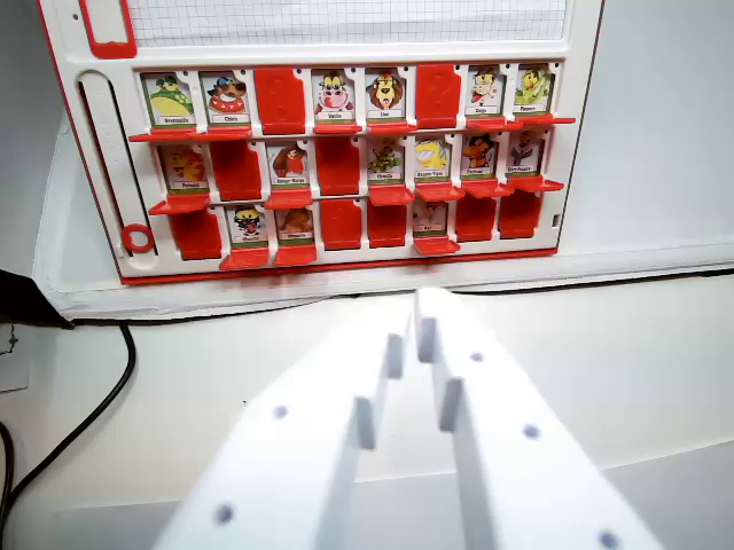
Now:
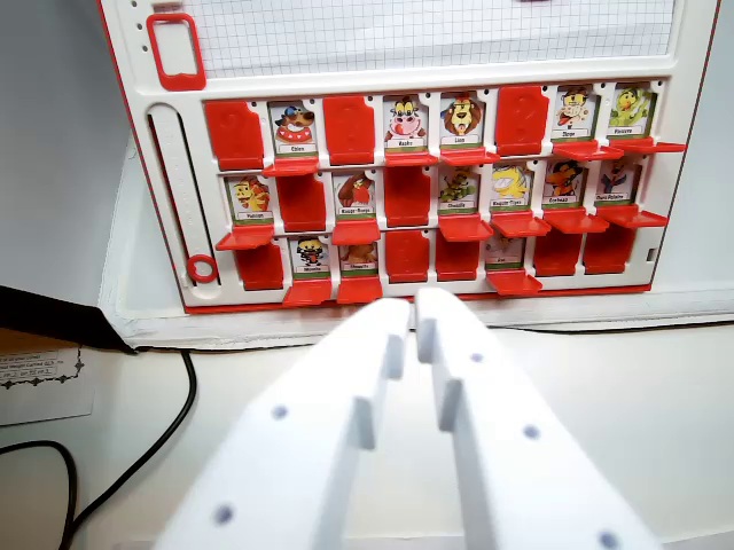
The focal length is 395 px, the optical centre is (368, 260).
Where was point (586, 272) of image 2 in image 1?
[501, 237]
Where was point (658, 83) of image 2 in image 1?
[555, 64]
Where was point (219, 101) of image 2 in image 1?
[150, 69]
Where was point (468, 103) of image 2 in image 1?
[390, 79]
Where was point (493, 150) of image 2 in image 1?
[414, 123]
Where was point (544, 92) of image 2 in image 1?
[456, 70]
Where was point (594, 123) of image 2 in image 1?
[502, 100]
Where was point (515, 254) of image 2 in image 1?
[439, 222]
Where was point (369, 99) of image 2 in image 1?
[298, 71]
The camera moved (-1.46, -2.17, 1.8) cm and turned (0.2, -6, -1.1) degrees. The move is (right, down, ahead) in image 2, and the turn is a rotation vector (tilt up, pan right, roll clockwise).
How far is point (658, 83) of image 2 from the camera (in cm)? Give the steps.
In image 1: (555, 64)
Lens distortion: small
Without the rotation = (555, 64) rotated by (-0.2, 6, 1.1) degrees = (612, 59)
Parallax in x = 612 - 658 = -46 px
Pixels from centre = 612 - 368 = 244 px
Depth = (focal length * move right - pixels from centre * move ahead) / parallax = (395 * (-1.46) - 244 * 1.8) / (-46) = (-576.7 - 439.2) / (-46) = -1015.9 / (-46) = 22.1 cm
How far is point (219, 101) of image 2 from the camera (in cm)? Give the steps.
In image 1: (150, 69)
Lens distortion: small
Without the rotation = (150, 69) rotated by (-0.2, 6, 1.1) degrees = (205, 76)
Parallax in y = 76 - 101 = -25 px
Pixels from centre = 76 - 260 = -184 px
Depth = (focal length * move down - pixels from centre * move ahead) / parallax = (395 * (-2.17) - (-184) * 1.8) / (-25) = (-857.15 - (-331.2)) / (-25) = -525.95 / (-25) = 21.0 cm
